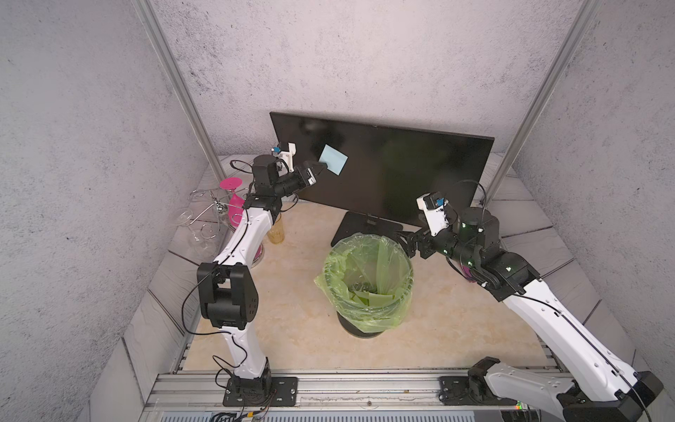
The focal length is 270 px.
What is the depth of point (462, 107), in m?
0.935
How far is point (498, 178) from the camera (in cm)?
113.5
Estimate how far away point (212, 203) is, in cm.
81.3
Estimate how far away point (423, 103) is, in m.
0.925
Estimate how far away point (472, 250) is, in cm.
52.6
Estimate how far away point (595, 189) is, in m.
0.720
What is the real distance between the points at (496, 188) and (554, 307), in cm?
85.3
